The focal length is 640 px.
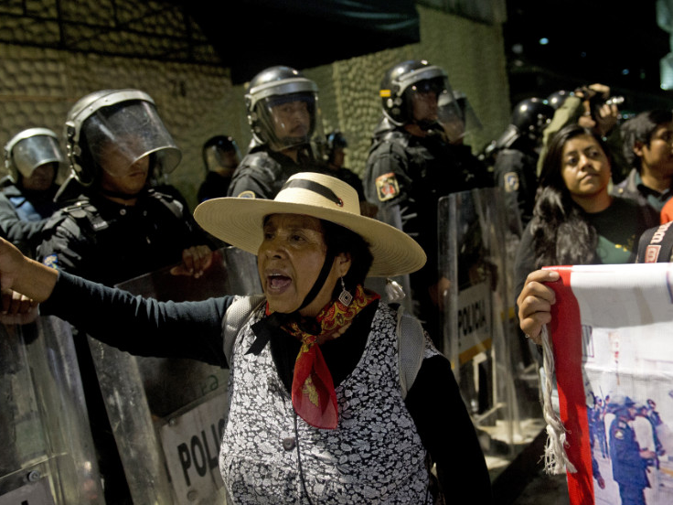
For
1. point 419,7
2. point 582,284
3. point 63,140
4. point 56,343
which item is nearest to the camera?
point 582,284

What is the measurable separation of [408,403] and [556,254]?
5.57ft

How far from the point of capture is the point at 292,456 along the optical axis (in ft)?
5.96

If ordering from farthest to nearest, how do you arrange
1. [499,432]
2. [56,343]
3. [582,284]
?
[499,432], [56,343], [582,284]

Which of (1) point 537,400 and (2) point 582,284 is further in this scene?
(1) point 537,400

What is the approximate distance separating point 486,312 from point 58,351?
292cm

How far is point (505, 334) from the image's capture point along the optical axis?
453 cm

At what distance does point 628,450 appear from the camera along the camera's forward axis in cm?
149

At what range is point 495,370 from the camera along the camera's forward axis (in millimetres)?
4504

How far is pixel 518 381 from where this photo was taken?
461 centimetres

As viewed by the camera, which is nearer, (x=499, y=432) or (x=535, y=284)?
(x=535, y=284)

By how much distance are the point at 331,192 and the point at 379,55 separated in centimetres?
912

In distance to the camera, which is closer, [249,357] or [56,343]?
[249,357]

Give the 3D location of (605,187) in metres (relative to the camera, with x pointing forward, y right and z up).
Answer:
(3.40, 1.41, 0.34)

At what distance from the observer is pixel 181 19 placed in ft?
26.3

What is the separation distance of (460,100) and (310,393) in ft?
19.4

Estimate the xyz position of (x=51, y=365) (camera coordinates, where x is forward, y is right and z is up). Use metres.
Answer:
(2.33, -1.06, -0.42)

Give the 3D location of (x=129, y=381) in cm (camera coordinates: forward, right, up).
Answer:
(251, -83, -52)

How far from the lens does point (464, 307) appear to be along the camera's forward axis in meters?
4.16

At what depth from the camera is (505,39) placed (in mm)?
14555

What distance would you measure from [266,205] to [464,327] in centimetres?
255

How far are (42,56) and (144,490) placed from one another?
542 cm

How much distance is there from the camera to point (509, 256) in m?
4.54
